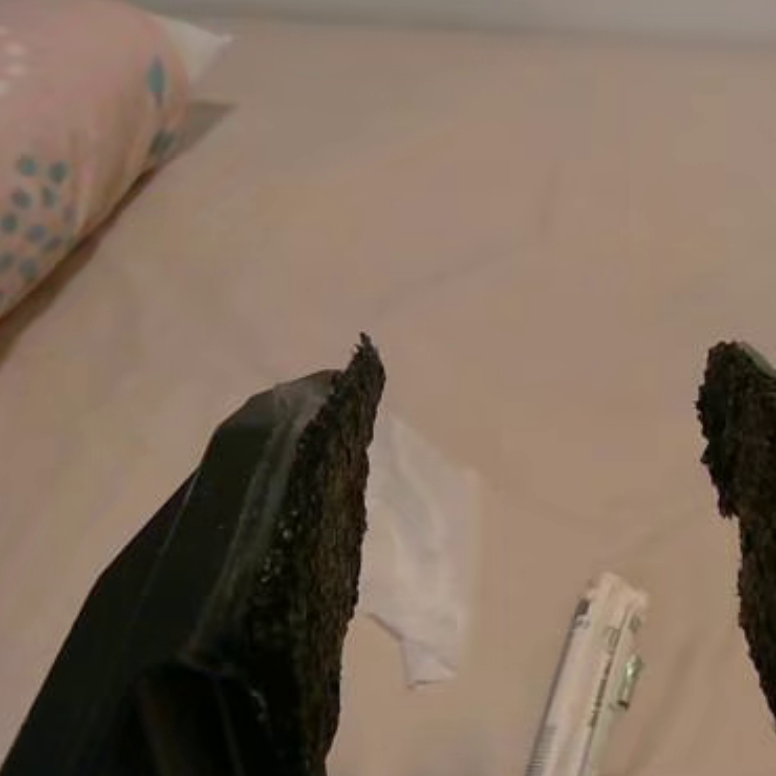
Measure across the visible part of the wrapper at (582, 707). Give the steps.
True span: about 3.0 cm
Edge pixels: (549, 697), (613, 717)
Apparent span = sqrt((613 - 549)^2 + (717 - 697)^2) = 67 px
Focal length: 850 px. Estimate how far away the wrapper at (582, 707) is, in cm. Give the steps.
Distance = focal length * true span / apparent span = 850 * 3.0 / 67 = 38.1 cm
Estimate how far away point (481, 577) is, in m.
0.443
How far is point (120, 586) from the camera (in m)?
0.068
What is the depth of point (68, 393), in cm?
54.5
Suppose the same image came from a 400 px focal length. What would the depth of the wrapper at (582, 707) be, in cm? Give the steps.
Distance = focal length * true span / apparent span = 400 * 3.0 / 67 = 17.9 cm
